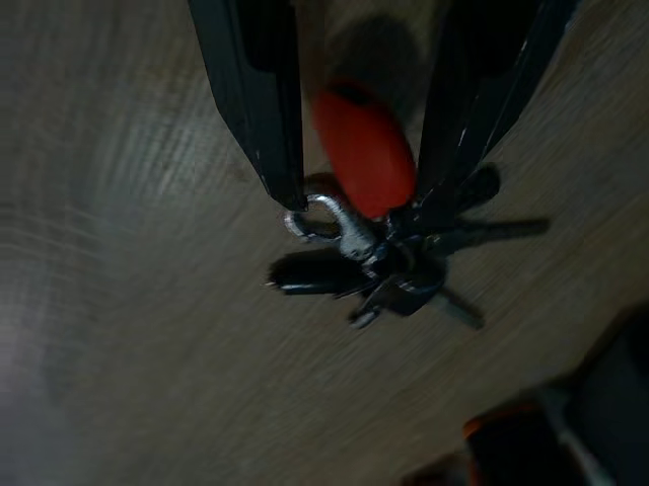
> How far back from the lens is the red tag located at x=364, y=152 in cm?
The depth is 9.2 cm.
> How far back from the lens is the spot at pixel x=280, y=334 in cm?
The depth is 19.8 cm.
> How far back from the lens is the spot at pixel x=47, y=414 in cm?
The depth is 22.3 cm.
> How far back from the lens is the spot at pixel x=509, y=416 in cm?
The depth is 27.4 cm.
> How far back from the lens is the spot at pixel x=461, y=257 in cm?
The depth is 17.9 cm.
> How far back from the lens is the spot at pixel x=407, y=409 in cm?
The depth is 26.1 cm.
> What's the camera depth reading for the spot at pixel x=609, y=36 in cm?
12.5 cm from the camera.
